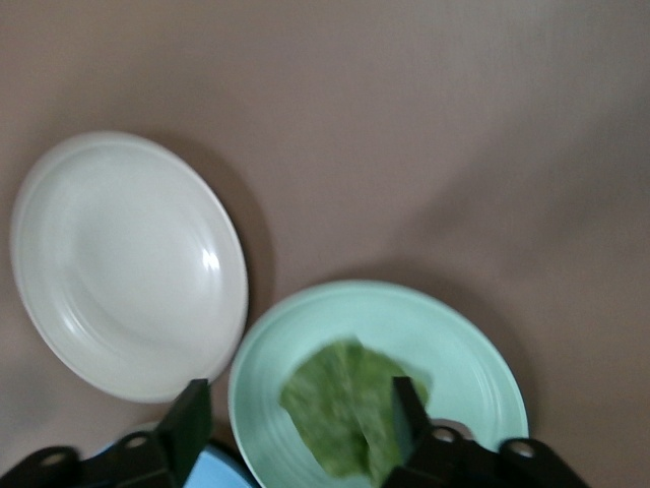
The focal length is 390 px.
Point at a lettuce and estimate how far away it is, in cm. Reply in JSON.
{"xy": [345, 407], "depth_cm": 24.9}
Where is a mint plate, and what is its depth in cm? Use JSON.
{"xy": [453, 342], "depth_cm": 24.4}
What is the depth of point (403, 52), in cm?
23.3
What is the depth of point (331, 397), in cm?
25.5
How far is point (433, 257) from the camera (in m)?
0.251
